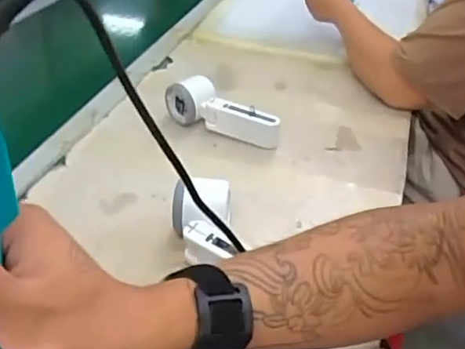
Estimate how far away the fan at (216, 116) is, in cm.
73.1
